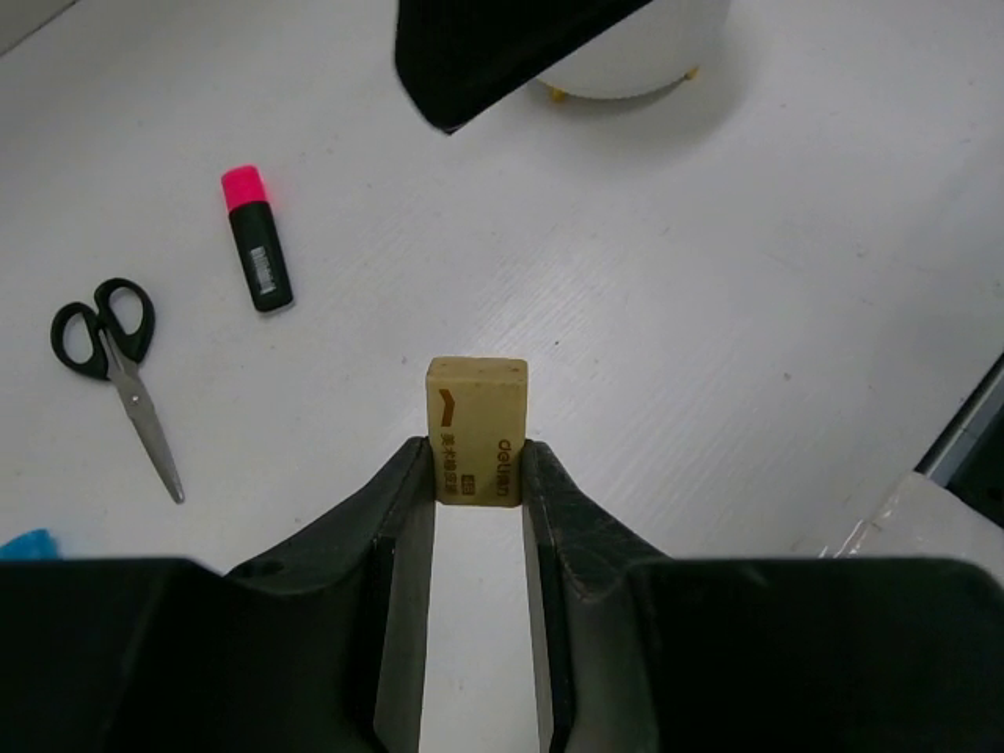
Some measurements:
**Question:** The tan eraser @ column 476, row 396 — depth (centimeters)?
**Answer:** I'd say 13 centimetres.

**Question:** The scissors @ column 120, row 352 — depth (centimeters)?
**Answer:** I'd say 37 centimetres.

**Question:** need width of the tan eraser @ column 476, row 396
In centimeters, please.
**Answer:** 2 centimetres

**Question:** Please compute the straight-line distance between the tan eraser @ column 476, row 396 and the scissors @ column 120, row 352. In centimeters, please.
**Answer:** Roughly 33 centimetres in a straight line.

